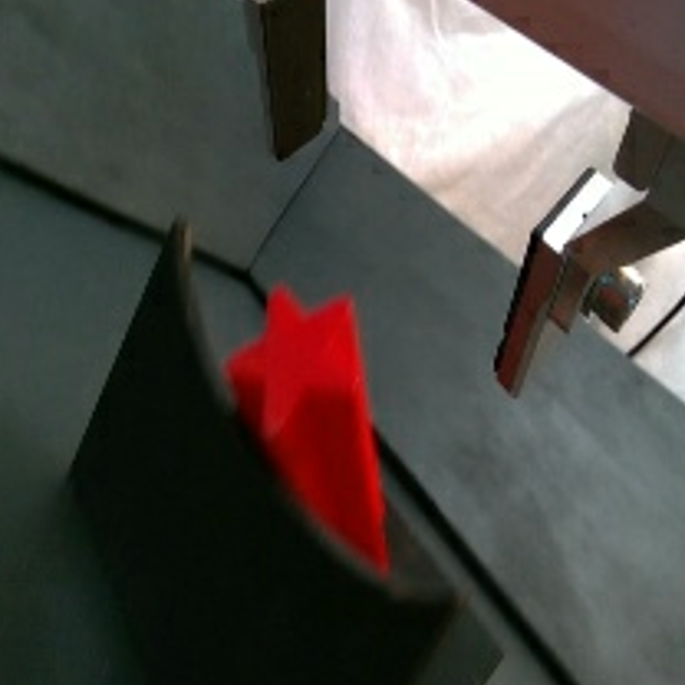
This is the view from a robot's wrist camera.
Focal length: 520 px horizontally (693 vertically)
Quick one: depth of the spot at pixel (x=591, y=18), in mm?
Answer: 66 mm
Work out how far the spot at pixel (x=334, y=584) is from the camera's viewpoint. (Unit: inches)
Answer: 4.4 in
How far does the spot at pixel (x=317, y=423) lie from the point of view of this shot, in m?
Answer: 0.132 m
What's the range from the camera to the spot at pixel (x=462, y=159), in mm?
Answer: 600 mm
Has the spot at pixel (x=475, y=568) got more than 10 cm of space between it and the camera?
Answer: Yep
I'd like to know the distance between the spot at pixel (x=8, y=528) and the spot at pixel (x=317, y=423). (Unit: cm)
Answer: 9.2 cm
